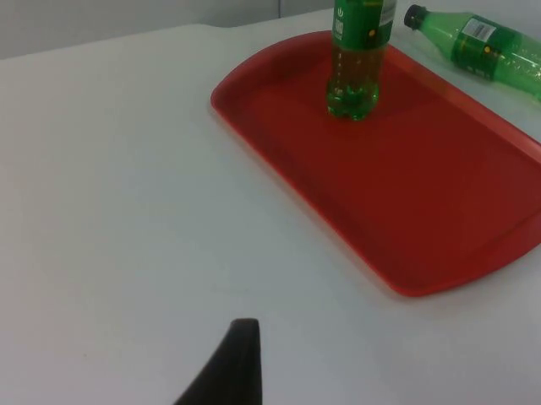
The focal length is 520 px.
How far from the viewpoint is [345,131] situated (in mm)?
594

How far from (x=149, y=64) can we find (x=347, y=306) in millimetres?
425

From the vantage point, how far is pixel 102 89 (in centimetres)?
64.4

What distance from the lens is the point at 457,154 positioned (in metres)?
0.569

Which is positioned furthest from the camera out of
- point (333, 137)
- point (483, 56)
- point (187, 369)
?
point (483, 56)

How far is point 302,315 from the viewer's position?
0.439 meters

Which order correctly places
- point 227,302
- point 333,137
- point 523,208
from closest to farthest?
point 227,302
point 523,208
point 333,137

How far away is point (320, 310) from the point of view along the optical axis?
17.44 inches

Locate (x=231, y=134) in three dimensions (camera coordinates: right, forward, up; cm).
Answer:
(-4.9, 59.1, 8.8)

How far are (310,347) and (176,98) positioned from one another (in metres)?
0.359

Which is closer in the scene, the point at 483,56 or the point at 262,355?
the point at 262,355

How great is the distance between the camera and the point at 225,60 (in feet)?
2.257

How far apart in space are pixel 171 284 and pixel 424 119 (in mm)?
352

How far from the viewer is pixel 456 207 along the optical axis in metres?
0.519

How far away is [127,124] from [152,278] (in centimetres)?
22.1

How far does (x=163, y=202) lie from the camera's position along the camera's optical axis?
0.522 metres

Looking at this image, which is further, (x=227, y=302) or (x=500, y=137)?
(x=500, y=137)

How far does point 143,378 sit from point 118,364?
0.077 feet

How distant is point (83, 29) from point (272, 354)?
1.709 feet

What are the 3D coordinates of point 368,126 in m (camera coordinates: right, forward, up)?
(0.110, 0.599, 0.098)

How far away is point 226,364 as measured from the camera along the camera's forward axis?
0.303 ft

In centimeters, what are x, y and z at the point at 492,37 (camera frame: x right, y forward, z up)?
(26.1, 62.4, 20.8)

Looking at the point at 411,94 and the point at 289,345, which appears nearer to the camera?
the point at 289,345
